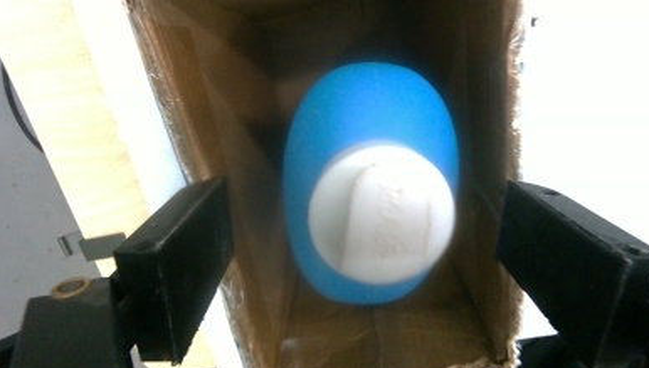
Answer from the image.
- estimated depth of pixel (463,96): 13 centimetres
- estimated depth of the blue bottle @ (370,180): 7 centimetres
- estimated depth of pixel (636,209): 27 centimetres
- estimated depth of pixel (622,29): 24 centimetres
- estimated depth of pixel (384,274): 8 centimetres
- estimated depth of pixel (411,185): 7 centimetres
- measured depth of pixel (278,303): 17 centimetres
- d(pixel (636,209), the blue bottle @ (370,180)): 31 centimetres
